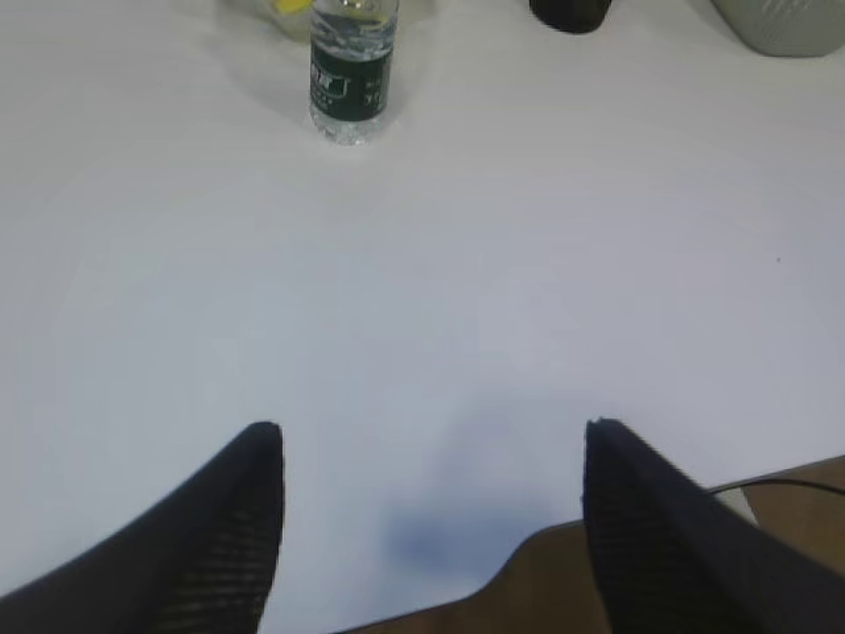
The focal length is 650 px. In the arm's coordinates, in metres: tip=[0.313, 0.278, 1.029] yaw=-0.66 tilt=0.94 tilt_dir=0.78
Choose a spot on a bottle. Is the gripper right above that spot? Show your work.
Bottle: pixel (353, 32)
Spot straight below the gripper: (332, 620)
Offset right in the image: about -0.024 m (as if seen from straight overhead; perspective puts the point's pixel right of the landing spot)
Offset up in the image: about 0.339 m
Image right, in the arm's axes = (cos(yaw), sin(yaw)) = (cos(-0.66), sin(-0.66)) = (0.790, -0.613)
Image up, in the arm's axes = (-sin(yaw), cos(yaw)) = (0.613, 0.790)
Move = offset right * image right + offset up * image up = -0.024 * (0.790, -0.613) + 0.339 * (0.613, 0.790) = (0.189, 0.283) m
Goal = tip + move = (0.313, 0.278) + (0.189, 0.283) = (0.502, 0.561) m
Distance to move = sqrt(0.189^2 + 0.283^2) = 0.340 m
Lined up (within 0.02 m)? 0.340 >= 0.02, so no
